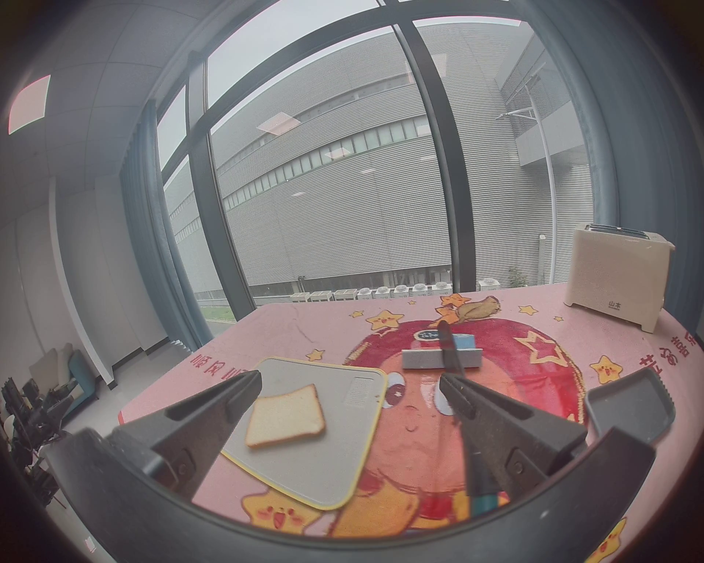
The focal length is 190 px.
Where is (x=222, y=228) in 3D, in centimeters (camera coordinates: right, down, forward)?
(-94.2, -38.8, 120.4)

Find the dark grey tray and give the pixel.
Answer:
(630,404)

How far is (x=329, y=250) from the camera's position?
1.030m

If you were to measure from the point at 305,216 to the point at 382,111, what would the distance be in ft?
2.146

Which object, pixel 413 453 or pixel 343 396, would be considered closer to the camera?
pixel 413 453

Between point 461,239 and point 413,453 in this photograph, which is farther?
point 461,239

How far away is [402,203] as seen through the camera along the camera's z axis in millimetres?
810

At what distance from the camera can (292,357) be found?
35.5 centimetres

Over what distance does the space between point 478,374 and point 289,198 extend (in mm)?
1111

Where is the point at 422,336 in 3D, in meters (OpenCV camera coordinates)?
(0.132, 0.102, 0.333)

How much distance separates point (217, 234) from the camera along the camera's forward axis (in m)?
1.170

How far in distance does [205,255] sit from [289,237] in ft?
3.123

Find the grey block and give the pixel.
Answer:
(425,357)

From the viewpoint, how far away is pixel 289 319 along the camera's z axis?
525 millimetres

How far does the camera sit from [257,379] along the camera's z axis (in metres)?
0.090

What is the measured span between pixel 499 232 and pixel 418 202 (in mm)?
376

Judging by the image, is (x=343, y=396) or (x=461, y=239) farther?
(x=461, y=239)

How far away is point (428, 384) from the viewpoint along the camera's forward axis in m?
0.230

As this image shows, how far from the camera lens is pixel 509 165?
0.549m
